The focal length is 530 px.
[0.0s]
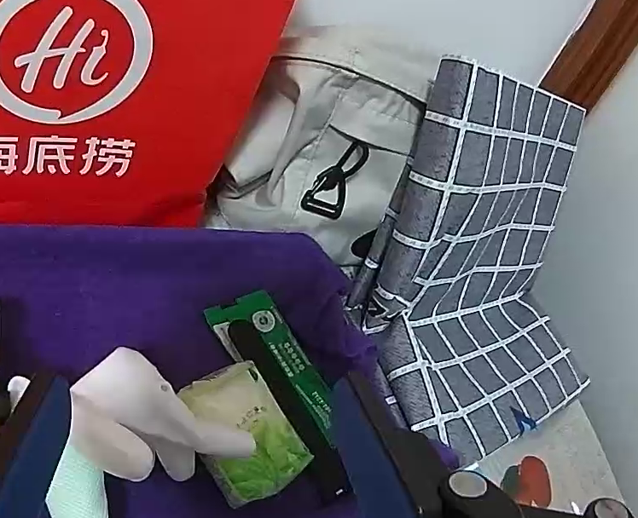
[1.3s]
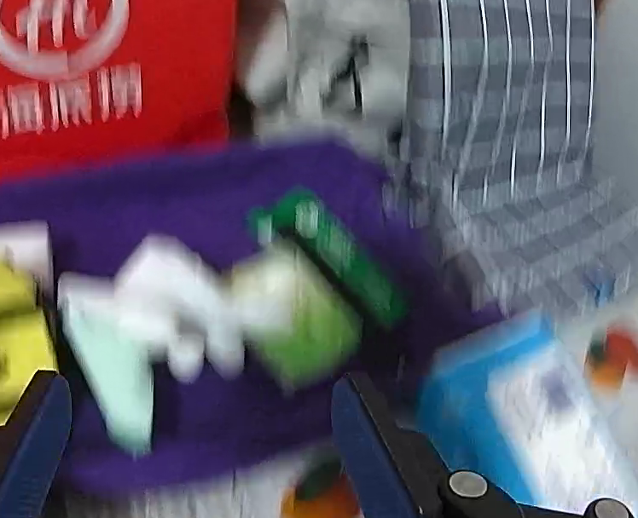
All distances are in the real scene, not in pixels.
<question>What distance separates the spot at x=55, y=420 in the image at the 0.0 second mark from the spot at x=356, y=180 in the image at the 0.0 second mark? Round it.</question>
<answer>13 inches</answer>
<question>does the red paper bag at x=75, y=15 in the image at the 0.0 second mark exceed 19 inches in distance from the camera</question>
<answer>no</answer>
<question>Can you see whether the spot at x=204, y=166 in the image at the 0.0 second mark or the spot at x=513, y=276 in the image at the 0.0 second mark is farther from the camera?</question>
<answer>the spot at x=513, y=276 in the image at the 0.0 second mark</answer>
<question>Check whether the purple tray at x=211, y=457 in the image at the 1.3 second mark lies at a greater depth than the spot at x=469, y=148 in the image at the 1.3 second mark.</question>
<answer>no</answer>
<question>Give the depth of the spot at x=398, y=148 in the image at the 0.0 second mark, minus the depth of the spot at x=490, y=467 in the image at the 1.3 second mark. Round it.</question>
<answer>6 inches</answer>
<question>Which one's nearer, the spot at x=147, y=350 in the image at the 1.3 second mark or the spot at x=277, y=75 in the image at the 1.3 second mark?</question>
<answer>the spot at x=147, y=350 in the image at the 1.3 second mark</answer>
